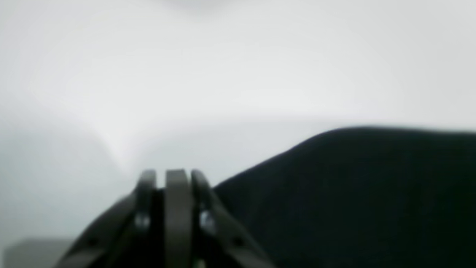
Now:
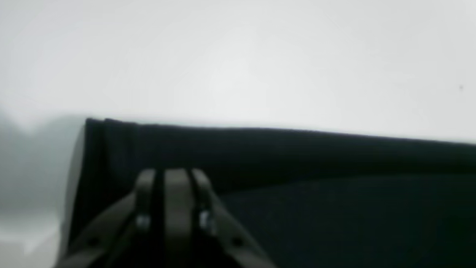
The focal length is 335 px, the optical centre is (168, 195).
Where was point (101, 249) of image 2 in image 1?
on the gripper
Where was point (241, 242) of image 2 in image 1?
on the gripper
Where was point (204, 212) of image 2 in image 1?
on the gripper
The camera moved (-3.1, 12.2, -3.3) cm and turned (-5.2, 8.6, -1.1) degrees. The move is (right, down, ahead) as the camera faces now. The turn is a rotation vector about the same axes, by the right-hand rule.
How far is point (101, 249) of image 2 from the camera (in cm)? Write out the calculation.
In image 1: it moves with the camera, so can't triangulate
Depth by eye ≈ 8.2 cm
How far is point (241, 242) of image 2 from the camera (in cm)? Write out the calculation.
In image 1: it moves with the camera, so can't triangulate
Depth by eye ≈ 8.6 cm
